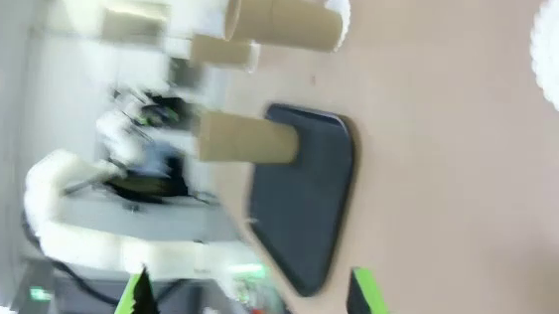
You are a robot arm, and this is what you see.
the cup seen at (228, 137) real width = 3 inches
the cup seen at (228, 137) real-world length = 7 inches
